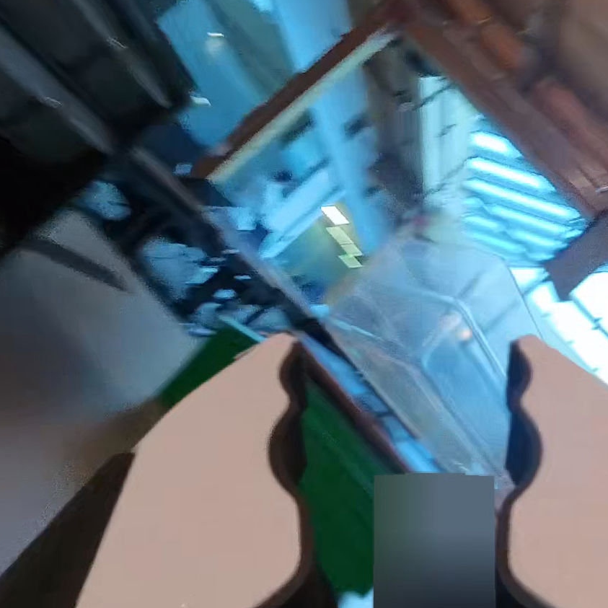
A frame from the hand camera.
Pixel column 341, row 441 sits 55.4 centimeters from the camera.
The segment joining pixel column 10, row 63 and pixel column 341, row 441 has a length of 37.8 centimeters.
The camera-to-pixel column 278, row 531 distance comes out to 7.6 centimeters.
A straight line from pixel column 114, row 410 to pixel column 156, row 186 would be 258.0 centimeters long.
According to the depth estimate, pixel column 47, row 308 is 56.6 centimeters from the camera.
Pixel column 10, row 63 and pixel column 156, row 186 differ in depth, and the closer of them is pixel column 10, row 63.
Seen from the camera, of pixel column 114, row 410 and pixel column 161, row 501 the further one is pixel column 114, row 410.
